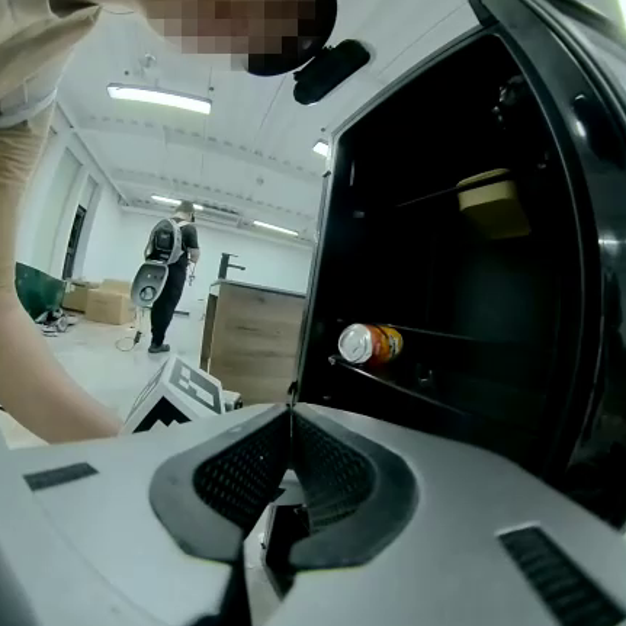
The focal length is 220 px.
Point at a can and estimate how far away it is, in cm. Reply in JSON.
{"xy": [362, 344], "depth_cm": 29.9}
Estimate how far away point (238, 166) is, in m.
3.917
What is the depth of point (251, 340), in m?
1.010
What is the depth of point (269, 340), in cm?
105.7
